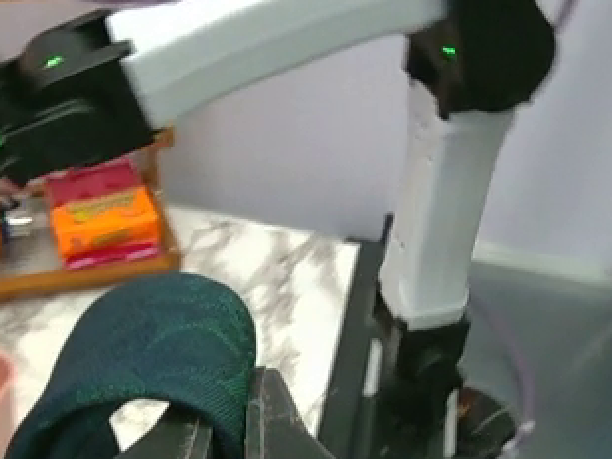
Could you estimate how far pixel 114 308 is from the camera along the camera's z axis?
0.14 metres

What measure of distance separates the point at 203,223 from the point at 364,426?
0.34 metres

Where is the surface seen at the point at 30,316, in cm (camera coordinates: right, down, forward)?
(-28.0, 8.9, 77.5)

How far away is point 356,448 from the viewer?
700 millimetres

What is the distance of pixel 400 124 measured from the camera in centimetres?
91.8

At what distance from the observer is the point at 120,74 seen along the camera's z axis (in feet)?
1.33

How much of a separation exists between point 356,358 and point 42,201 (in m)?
0.38

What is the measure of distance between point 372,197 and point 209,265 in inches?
9.01

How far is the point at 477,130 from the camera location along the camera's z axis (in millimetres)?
507

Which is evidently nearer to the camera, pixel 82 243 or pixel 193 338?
pixel 193 338

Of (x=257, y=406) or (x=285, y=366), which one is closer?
(x=257, y=406)

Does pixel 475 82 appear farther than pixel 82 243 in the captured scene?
No

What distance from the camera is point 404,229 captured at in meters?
0.57

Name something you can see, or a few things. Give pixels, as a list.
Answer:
- tie (136,354)

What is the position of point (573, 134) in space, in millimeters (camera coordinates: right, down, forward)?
(299, -106, 894)

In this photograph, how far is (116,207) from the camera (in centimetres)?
83.5

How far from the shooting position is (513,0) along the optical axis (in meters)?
0.45

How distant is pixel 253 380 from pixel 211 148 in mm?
859
